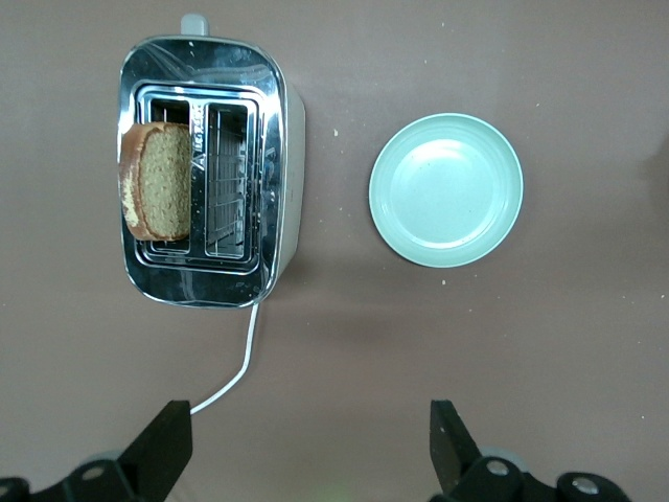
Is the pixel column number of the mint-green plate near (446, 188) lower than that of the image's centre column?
No.

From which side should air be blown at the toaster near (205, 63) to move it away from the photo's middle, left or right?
Right.

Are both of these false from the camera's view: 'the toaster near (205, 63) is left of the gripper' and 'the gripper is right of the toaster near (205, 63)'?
No.

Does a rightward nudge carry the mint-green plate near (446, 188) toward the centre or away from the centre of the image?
Away from the centre.

